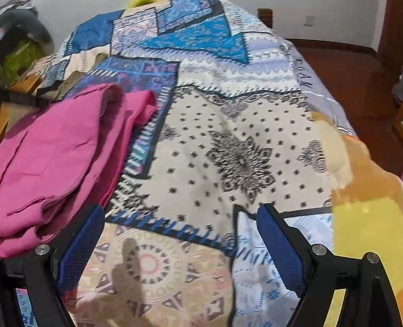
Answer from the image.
Q: distance from camera to the bedspread at (237, 147)? In m, please. Roughly is fine. Leave out the unit.
A: 0.28
Q: What's the distance from my viewpoint to the surface at (179, 190)? In m, please. Roughly is fine. Leave out the unit.
A: 0.19
Q: How far back from the lens is the surface at (252, 84)? In m, please. Roughly is fine. Leave out the unit.
A: 0.35
Q: The surface at (341, 180) is less than 0.4 metres from camera, true?
A: Yes.
Q: The surface at (273, 94) and the surface at (151, 195): which of them is farther from the lens?
A: surface at (273, 94)
Q: Checking: how far is the surface at (158, 305) from my camera right now? In m, please. Roughly is fine. Leave out the unit.
A: 0.12
Q: What's the depth of the surface at (326, 58) in this frame? In m, please. Roughly is fine. Leave out the unit.
A: 1.40
Q: I need the actual distance from the surface at (273, 94) to the bedspread at (237, 147), not the on-screen one. In m, please. Roughly is fine. Leave out the unit.
A: 0.13
